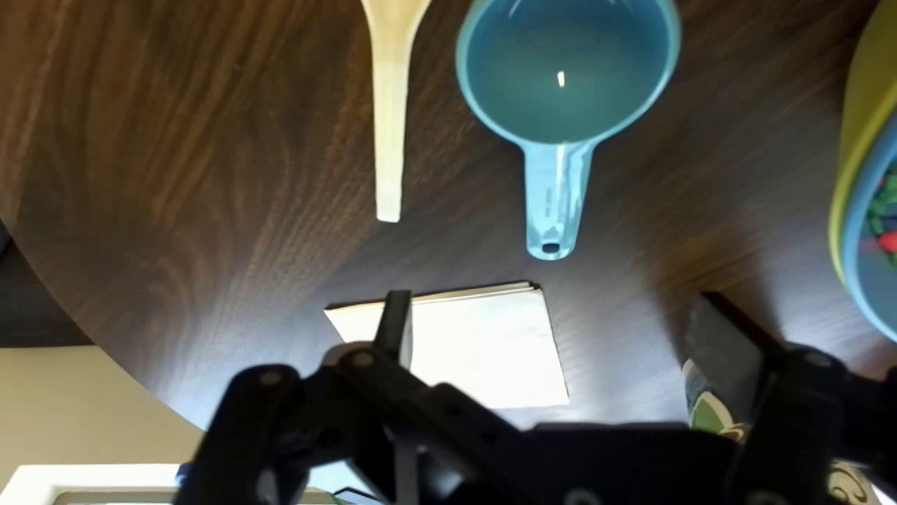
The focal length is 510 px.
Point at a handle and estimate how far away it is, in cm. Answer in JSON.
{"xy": [558, 163], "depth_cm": 18.2}
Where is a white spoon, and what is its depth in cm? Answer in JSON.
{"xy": [390, 50], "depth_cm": 17.2}
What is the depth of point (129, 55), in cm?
19.2
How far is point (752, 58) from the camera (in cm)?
17.6
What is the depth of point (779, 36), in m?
0.170
